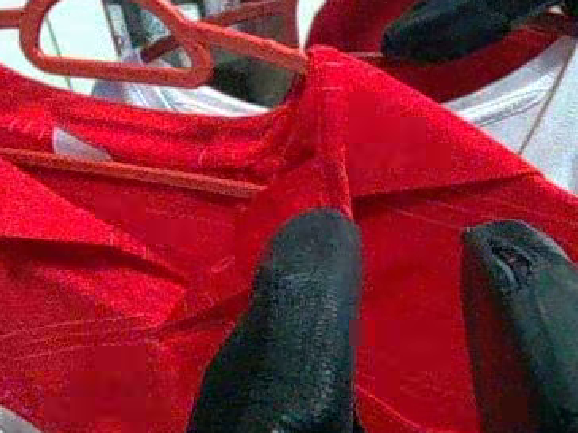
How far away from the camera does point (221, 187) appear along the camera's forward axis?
0.871ft

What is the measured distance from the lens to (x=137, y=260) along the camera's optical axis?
0.29 meters

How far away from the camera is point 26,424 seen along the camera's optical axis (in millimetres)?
247

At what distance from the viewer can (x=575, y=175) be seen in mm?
307

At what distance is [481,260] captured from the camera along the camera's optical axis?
3.16 inches

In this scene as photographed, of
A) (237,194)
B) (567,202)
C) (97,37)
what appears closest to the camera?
(567,202)

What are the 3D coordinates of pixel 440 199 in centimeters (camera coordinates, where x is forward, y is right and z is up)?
(22.2, 5.3, 0.6)

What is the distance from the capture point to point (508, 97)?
0.982ft

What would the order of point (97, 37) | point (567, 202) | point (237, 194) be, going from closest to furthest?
point (567, 202), point (237, 194), point (97, 37)

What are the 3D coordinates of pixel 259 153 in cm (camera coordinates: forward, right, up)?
(25.6, -1.1, 2.5)

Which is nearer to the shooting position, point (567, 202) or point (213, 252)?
point (567, 202)

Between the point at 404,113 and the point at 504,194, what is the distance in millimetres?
44

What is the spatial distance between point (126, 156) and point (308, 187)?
9.1 cm

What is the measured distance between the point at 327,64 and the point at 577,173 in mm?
161

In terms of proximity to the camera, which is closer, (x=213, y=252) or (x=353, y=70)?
(x=353, y=70)

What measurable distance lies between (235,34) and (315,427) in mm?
186

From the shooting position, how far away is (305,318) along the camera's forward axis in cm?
7.0

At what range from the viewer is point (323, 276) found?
76 millimetres

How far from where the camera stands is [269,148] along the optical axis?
252 millimetres

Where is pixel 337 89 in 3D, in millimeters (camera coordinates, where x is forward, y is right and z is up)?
(217, 17, 43)

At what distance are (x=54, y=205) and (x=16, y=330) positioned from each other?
0.242 feet

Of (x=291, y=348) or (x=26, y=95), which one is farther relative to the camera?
(x=26, y=95)

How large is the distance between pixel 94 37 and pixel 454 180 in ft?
2.21
